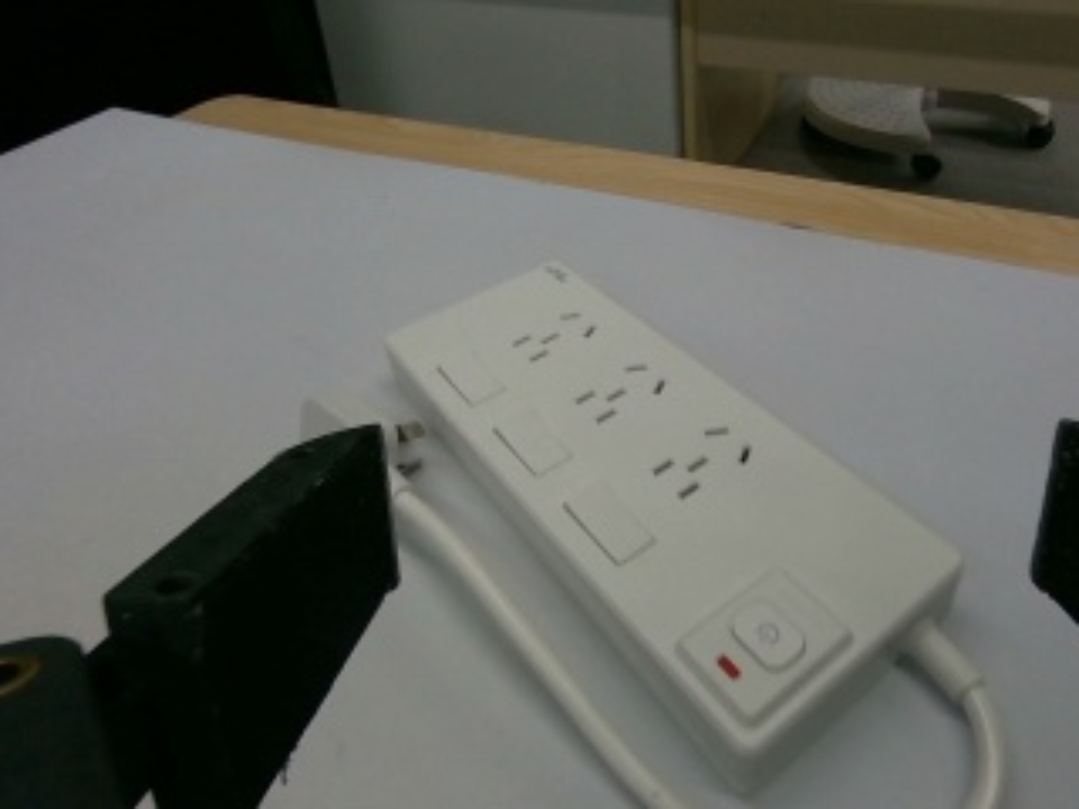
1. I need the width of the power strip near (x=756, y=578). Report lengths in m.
Somewhere near 0.086 m.
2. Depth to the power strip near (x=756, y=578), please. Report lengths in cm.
Roughly 20.1 cm.
